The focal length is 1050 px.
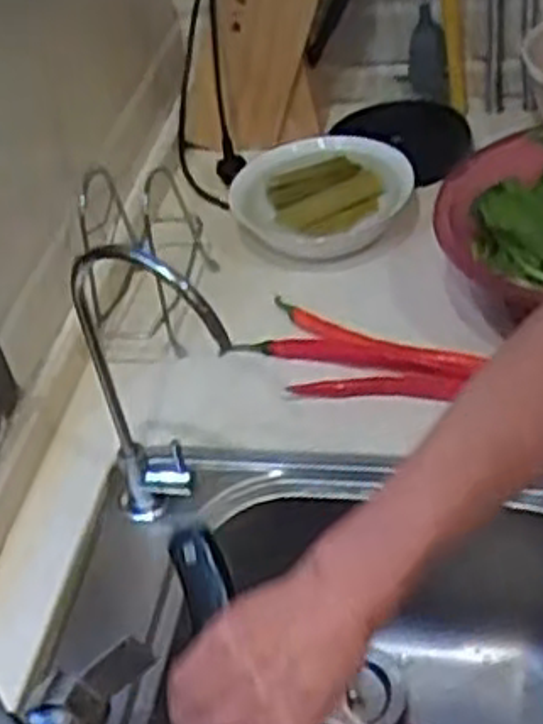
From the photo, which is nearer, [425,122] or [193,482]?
[193,482]

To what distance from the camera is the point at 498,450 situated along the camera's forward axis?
508 mm

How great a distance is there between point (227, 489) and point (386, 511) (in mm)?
304

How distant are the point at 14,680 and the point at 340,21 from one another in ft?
2.461

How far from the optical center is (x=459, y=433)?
51.5 cm

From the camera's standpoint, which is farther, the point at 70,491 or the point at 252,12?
the point at 252,12

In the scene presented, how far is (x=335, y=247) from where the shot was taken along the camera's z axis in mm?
983

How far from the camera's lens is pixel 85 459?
872 millimetres

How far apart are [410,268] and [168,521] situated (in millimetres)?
339

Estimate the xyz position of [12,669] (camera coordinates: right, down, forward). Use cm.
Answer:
(-18.3, 21.7, 73.9)

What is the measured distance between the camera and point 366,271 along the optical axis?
3.210 ft

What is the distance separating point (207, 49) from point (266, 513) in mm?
562

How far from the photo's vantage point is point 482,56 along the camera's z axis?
1159 millimetres

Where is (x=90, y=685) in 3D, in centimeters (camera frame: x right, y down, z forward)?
(-10.9, 19.4, 62.6)

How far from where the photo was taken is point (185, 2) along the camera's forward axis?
1290 millimetres

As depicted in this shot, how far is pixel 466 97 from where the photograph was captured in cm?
116.9

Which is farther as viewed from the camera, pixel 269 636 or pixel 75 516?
pixel 75 516

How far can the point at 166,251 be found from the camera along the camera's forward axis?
106.9cm

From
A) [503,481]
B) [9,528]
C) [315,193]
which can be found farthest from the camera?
[315,193]

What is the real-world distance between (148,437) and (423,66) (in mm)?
555

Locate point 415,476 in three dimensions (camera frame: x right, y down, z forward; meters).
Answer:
(0.073, 0.058, 0.531)

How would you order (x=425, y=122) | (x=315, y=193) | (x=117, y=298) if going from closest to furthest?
(x=117, y=298) < (x=315, y=193) < (x=425, y=122)

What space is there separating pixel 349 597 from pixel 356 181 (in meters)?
0.576
